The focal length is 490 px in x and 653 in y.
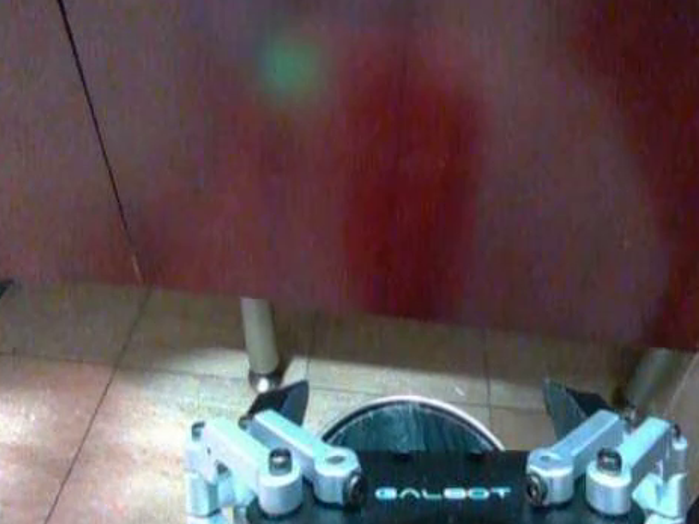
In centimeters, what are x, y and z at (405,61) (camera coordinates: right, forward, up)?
(5.4, 45.8, 14.3)

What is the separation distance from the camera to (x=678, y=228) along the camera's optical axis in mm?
525

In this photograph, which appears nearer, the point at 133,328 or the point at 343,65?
the point at 343,65

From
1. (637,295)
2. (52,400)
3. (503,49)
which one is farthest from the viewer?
(52,400)

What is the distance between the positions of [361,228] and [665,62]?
13.29 inches

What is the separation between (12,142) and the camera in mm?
552

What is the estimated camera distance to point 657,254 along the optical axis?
0.548 m

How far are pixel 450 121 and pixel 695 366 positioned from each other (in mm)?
504

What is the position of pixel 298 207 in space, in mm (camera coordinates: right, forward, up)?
(-56, 570, 47)

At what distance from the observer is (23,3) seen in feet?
1.534

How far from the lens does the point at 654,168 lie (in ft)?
1.600

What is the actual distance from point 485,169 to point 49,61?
1.437ft

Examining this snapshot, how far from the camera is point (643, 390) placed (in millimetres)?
758

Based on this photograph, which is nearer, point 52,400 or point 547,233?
point 547,233

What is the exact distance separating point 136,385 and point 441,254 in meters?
0.506

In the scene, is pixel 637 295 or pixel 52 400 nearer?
pixel 637 295

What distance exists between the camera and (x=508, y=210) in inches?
21.20

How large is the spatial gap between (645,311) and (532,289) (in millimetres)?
155

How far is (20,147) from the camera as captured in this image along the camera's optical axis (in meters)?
0.553

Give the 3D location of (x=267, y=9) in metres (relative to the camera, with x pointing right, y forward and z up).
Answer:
(-0.072, 0.446, 0.171)

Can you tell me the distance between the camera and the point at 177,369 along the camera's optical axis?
81.8 centimetres

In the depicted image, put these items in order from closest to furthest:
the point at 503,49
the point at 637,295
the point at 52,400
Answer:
the point at 503,49
the point at 637,295
the point at 52,400

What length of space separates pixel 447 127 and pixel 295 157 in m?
0.163
